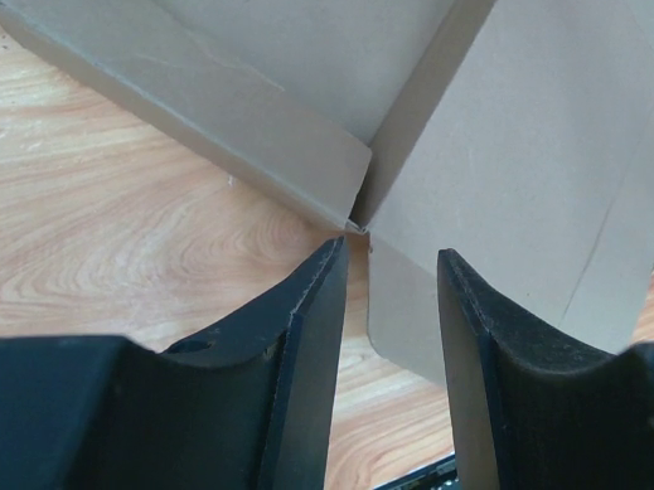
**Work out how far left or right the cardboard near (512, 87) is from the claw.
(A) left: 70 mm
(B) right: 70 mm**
(B) right: 70 mm

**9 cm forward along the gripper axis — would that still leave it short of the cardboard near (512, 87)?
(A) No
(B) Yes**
(B) Yes

